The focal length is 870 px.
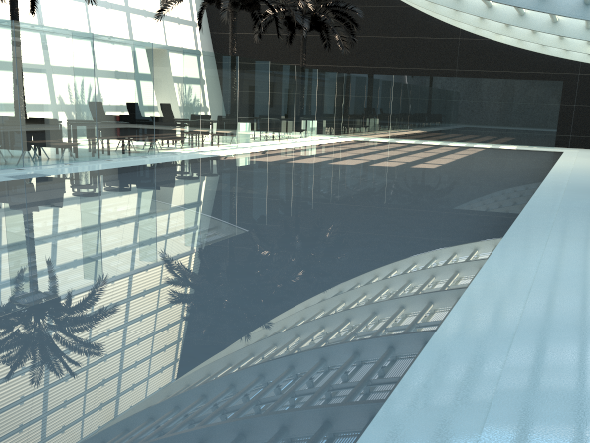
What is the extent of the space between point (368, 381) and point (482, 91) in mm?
34716

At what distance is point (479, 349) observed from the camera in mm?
5694

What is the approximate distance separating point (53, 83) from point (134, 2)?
1865 centimetres

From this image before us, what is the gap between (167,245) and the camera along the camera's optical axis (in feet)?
31.3

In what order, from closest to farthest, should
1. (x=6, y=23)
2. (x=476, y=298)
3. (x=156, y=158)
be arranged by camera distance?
(x=476, y=298) < (x=6, y=23) < (x=156, y=158)

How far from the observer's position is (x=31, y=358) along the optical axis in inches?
205

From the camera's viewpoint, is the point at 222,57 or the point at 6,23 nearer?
the point at 6,23

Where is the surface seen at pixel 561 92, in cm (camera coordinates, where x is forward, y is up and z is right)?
(3735, 515, 1092)

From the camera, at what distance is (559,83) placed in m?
37.3

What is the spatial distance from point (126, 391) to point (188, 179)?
12.8 m

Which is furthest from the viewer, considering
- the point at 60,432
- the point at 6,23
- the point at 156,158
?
the point at 156,158

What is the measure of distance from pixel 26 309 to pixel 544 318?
153 inches

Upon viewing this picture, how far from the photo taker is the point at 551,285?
311 inches

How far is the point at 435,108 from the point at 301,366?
3475 cm

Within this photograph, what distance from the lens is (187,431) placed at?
409 cm

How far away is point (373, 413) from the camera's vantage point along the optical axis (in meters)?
4.43

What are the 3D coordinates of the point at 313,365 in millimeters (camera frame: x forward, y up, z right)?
(5260, -867, 115)

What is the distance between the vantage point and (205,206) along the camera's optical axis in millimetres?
13128

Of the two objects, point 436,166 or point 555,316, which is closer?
point 555,316

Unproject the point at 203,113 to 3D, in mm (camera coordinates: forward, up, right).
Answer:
(25940, 2943, -2583)

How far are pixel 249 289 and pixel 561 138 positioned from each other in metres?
33.7

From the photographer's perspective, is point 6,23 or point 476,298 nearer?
point 476,298

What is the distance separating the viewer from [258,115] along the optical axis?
3016 cm
